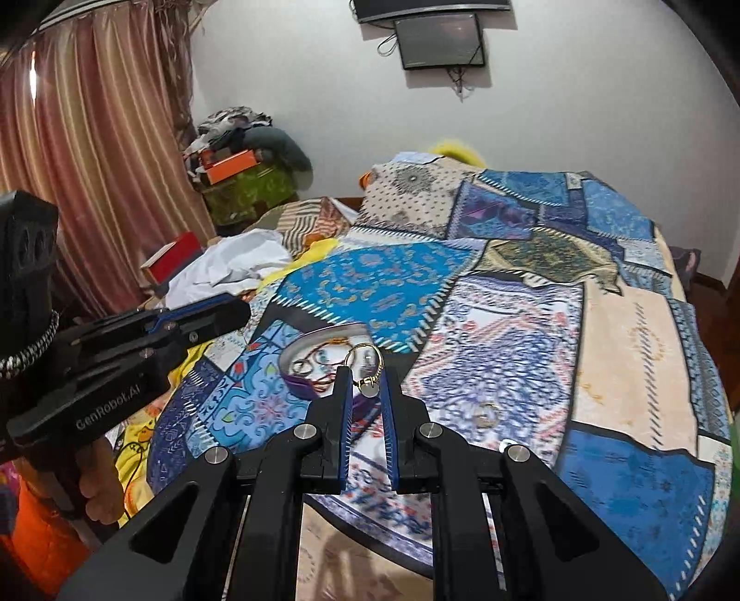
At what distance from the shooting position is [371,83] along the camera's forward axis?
1168 millimetres

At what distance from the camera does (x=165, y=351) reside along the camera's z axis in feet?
0.342

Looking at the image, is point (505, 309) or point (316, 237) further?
point (316, 237)

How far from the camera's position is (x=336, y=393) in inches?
3.89

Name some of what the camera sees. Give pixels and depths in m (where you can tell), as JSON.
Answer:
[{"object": "jewelry tin", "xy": [295, 355], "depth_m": 0.289}, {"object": "bedspread", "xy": [625, 370]}, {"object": "gold hoop earring", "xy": [366, 363]}]

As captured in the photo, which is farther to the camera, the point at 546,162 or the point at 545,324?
the point at 546,162

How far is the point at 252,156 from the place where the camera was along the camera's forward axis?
1.341m

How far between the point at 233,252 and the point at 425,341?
80.7 cm

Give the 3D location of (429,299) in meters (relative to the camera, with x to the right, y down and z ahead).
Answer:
(0.083, -0.008, 0.337)

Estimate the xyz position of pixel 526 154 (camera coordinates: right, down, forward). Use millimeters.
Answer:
(822, -751, 1096)

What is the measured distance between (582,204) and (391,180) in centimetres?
49.8

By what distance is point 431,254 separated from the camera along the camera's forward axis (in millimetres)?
457

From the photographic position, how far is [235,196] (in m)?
1.444

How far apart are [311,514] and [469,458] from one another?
0.144 m

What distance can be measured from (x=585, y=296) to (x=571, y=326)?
57mm

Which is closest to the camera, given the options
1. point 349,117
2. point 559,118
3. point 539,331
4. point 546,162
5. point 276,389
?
point 539,331

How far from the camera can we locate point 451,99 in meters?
1.078

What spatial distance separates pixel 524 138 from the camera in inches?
41.28
